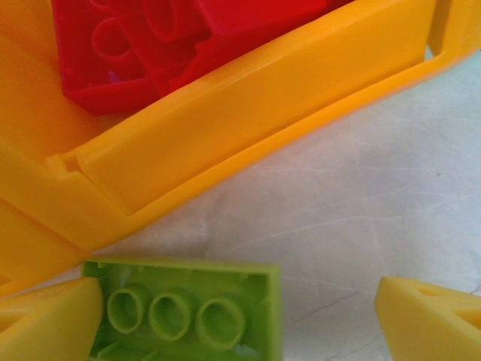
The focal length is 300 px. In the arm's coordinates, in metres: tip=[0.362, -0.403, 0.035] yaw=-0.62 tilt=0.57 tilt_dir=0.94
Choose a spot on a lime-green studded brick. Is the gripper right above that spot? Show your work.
Lime-green studded brick: pixel (189, 308)
Going straight down, the gripper lands at: (238, 293)
Offset right in the picture: about -0.015 m
Offset up in the picture: about -0.002 m
Picture right, in the arm's axes = (cos(yaw), sin(yaw)) = (cos(-0.62), sin(-0.62)) = (0.814, -0.581)
Picture up, in the arm's axes = (-sin(yaw), cos(yaw)) = (0.581, 0.814)
Move = offset right * picture right + offset up * picture up = -0.015 * (0.814, -0.581) + (-0.002) * (0.581, 0.814) = (-0.013, 0.007) m
Goal = tip + move = (0.362, -0.403) + (-0.013, 0.007) = (0.349, -0.396) m
Length of the move = sqrt((-0.013)^2 + 0.007^2) = 0.015 m
Lined up (within 0.02 m)? 0.015 < 0.02, so yes
